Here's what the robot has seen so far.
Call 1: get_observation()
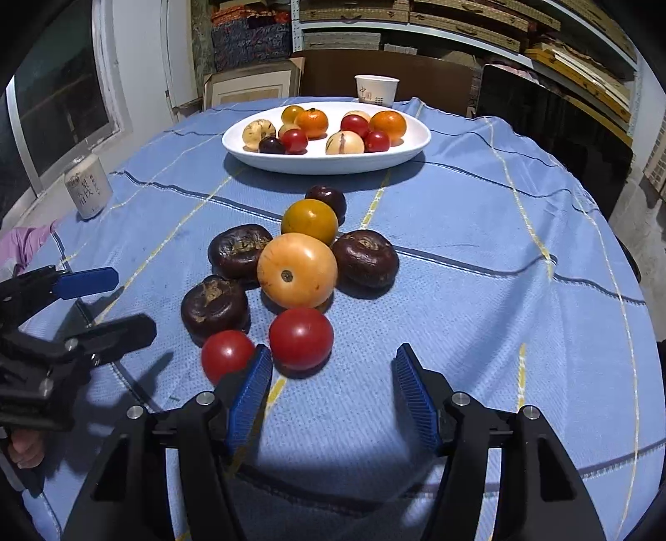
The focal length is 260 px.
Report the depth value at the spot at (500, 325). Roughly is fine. The depth is 13 centimetres.
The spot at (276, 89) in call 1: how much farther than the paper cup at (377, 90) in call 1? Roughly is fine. The gap is 71 centimetres.
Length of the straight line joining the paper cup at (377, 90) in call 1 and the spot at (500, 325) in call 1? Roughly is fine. Roughly 39 centimetres in a straight line.
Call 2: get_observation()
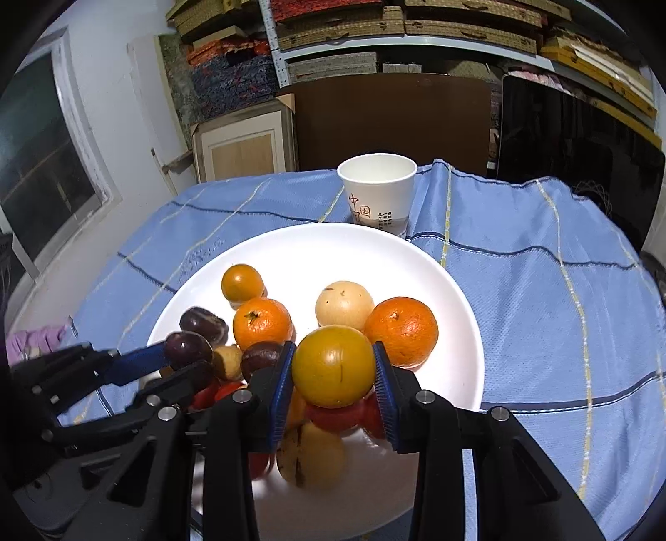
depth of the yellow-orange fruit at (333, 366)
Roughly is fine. 10 centimetres from the camera.
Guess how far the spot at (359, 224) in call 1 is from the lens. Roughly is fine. Maybe 20 centimetres.
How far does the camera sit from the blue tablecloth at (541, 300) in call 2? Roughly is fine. Roughly 18 centimetres from the viewpoint.
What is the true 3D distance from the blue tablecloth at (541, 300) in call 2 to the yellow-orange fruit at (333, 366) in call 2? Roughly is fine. It comes to 21 centimetres.
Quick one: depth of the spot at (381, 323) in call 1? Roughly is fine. Estimated at 14 centimetres.
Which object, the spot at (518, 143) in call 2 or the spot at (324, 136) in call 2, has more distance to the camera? My answer is the spot at (324, 136) in call 2.
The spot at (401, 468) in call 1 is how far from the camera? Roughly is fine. Roughly 9 centimetres from the viewpoint.
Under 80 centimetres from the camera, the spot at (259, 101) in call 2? nope
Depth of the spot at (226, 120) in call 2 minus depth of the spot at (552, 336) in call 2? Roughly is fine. That's about 87 centimetres.
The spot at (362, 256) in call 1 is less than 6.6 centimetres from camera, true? nope
